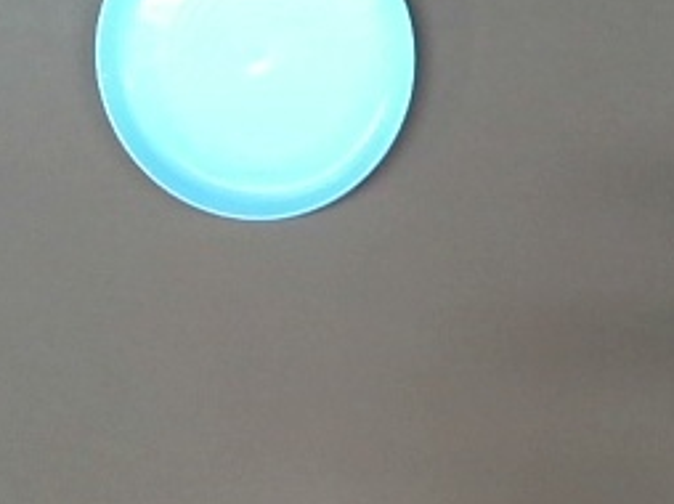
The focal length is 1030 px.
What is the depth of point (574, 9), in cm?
58.8
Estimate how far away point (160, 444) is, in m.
0.666
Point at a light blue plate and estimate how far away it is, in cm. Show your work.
Pixel: (253, 22)
Edge pixels: (96, 55), (412, 55)
Size in pixels = 412 - 96 = 316 px
True size ~ 18.3 cm
Depth = focal length * true size / size in pixels = 1030 * 18.3 / 316 = 59.6 cm
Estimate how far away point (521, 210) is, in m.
0.615
